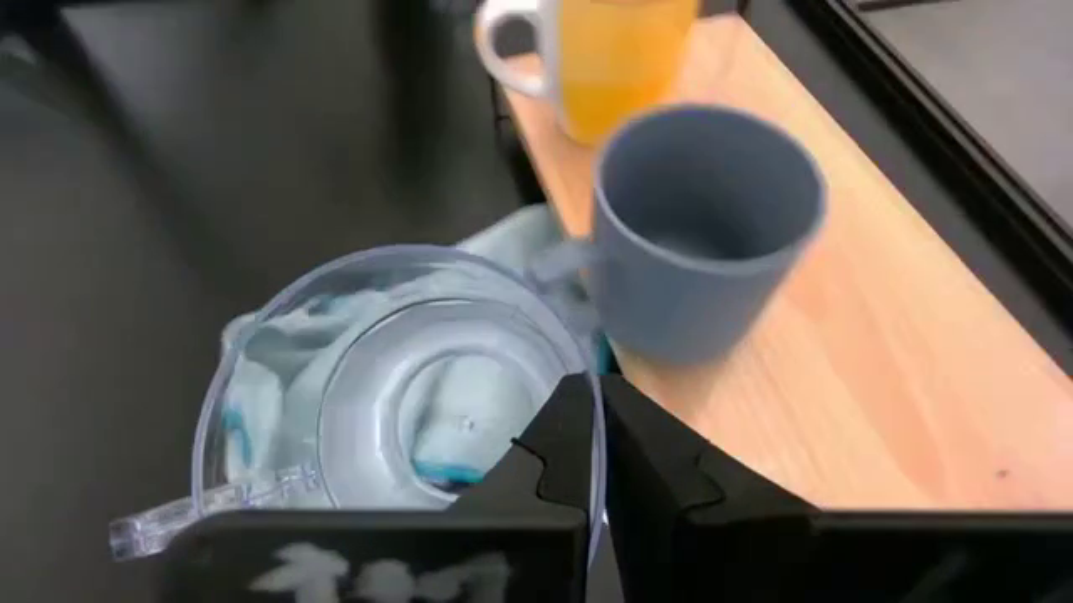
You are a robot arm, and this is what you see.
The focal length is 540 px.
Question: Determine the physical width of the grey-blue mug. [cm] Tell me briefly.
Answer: 8 centimetres wide.

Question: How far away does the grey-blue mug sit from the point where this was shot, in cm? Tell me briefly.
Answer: Looks like 25 centimetres.

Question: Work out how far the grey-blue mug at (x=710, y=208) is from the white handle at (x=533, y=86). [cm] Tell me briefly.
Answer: My estimate is 13 centimetres.

